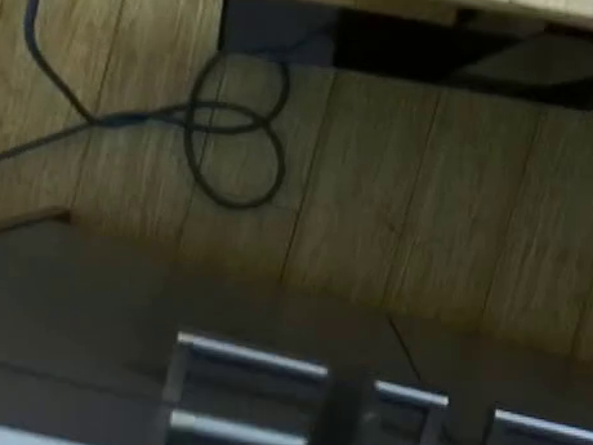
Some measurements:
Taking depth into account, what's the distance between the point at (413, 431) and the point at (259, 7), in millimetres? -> about 873 millimetres
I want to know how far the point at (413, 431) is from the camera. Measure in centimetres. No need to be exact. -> about 62 centimetres
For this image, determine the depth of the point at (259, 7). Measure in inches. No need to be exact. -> about 54 inches
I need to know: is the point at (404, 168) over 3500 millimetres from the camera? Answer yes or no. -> no
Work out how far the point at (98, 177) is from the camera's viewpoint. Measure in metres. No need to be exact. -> about 1.50 metres
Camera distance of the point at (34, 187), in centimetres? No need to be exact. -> about 150 centimetres
